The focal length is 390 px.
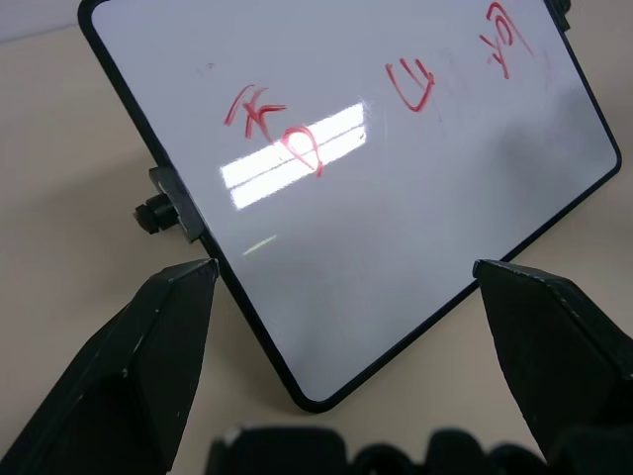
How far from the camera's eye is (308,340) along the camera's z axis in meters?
0.16

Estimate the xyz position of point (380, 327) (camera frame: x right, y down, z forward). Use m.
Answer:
(0.029, 0.040, 0.177)

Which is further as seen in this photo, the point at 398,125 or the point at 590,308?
the point at 398,125

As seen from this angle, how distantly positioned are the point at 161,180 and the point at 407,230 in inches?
4.46

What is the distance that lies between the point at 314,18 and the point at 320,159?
0.07 meters

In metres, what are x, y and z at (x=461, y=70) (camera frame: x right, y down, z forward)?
(0.082, -0.096, 0.219)

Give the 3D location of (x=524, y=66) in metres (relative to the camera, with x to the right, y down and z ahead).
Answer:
(0.129, -0.108, 0.241)

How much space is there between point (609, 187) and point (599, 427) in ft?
0.86

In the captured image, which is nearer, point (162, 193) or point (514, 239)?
point (162, 193)

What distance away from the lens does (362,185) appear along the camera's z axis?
0.607ft

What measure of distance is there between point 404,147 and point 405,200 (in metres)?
0.03

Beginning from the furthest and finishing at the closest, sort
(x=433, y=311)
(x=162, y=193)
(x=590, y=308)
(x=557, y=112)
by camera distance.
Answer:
(x=557, y=112)
(x=433, y=311)
(x=162, y=193)
(x=590, y=308)

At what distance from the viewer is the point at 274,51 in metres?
0.18

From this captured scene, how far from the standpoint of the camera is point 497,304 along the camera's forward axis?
9.4 cm

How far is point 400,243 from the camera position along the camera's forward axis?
188 millimetres

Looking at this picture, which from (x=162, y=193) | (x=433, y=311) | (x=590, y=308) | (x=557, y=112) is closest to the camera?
(x=590, y=308)

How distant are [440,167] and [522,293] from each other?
133 mm

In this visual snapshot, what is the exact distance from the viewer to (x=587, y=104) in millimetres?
262

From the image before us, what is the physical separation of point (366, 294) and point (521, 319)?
0.10 m

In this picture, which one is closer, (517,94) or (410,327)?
(410,327)

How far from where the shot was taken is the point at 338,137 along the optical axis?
0.18 meters

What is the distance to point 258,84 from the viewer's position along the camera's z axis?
0.562 feet

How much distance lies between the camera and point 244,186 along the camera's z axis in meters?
0.16
